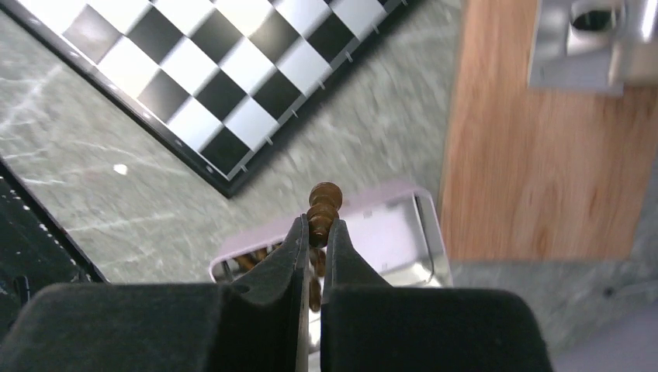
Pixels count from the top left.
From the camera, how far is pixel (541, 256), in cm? Looks like 34.5cm.
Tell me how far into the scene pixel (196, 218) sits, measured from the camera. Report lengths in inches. It's 12.0in away.
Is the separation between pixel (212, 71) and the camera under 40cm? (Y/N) Y.
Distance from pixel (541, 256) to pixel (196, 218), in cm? Roughly 34.5cm in a straight line.
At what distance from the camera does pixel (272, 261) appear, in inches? Depth: 3.7in.
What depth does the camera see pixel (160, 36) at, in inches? Estimated at 10.0in.
